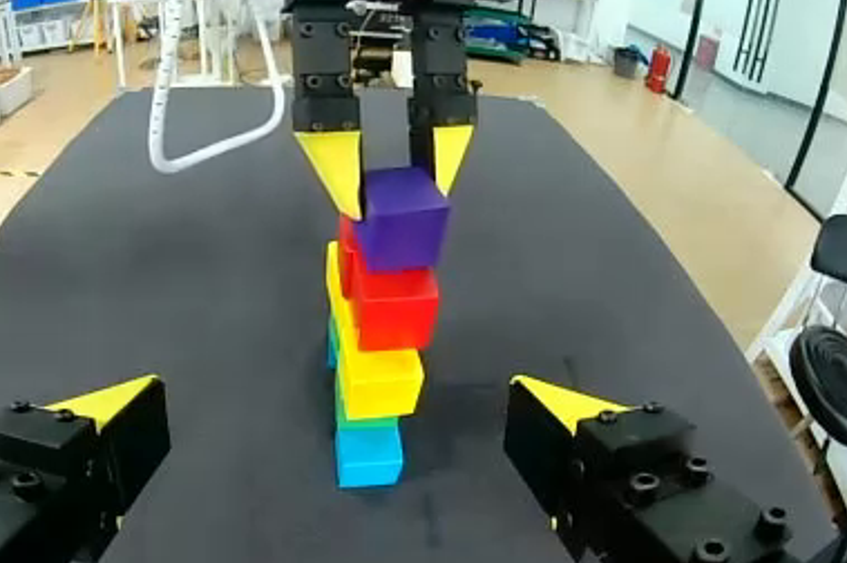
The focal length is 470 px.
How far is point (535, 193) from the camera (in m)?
0.48
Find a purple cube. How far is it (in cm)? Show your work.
Position in the image: (407, 211)
Edge pixels: (402, 168), (402, 269)
Span in the image = 269 - 168 = 101 px
Physical span ≈ 4.1 cm
Distance = focal length · physical span / span in the image = 470 · 4.1 / 101 = 19.1 cm
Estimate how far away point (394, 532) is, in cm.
20.0
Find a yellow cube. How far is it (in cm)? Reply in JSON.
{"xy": [381, 385], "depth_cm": 18.3}
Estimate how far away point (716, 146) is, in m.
2.72
